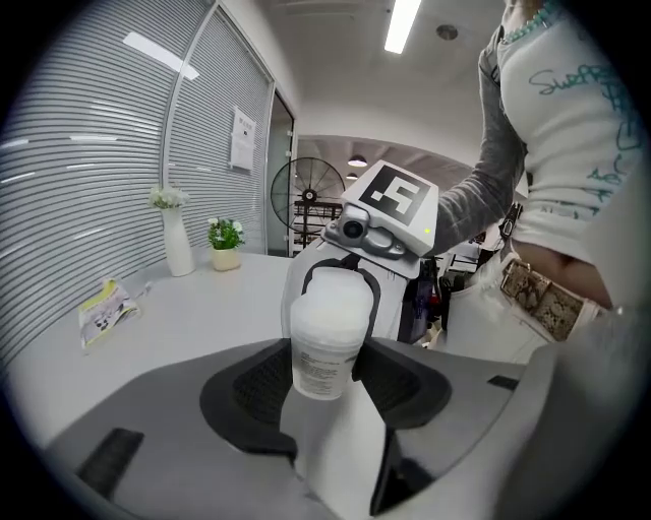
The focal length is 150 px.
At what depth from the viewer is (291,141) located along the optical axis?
2.10m

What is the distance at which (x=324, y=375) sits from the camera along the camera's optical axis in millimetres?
85

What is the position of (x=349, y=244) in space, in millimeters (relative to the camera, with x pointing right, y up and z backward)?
(21, 15, -145)

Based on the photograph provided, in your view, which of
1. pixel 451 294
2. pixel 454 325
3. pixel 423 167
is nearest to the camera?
pixel 454 325

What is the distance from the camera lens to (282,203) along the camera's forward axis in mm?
2426

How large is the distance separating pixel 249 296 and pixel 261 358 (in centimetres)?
37.0

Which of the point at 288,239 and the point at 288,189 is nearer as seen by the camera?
the point at 288,189

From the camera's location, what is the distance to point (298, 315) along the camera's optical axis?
3.45 inches

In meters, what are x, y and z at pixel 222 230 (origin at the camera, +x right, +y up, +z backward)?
(-0.382, 0.109, -0.490)

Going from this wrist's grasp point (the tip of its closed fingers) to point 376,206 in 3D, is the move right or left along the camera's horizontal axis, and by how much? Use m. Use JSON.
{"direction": "right", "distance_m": 0.036}

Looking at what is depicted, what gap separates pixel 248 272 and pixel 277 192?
7.306 feet

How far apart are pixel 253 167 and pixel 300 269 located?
161.4cm

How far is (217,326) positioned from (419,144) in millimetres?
3305

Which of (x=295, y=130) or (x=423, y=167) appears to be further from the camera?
(x=423, y=167)

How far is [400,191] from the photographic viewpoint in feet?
0.42

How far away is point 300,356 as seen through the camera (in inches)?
3.55

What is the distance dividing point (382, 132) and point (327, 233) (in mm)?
2965

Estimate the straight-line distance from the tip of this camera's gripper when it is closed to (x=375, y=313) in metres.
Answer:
0.04

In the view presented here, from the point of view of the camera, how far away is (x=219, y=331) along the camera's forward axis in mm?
260

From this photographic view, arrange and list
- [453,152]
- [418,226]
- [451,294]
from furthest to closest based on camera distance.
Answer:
[453,152]
[451,294]
[418,226]

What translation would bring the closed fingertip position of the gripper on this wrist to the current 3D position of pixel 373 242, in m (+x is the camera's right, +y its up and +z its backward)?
(0.035, 0.070, -0.026)

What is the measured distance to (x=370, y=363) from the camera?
0.268 ft

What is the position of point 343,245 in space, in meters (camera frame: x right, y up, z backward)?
(0.016, 0.014, -0.149)

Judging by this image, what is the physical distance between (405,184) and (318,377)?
174 mm

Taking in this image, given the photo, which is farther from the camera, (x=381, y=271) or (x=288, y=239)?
(x=288, y=239)

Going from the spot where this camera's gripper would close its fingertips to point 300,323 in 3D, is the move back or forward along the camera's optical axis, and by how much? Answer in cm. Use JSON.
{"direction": "back", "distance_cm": 2.5}

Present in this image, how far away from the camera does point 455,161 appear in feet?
6.78
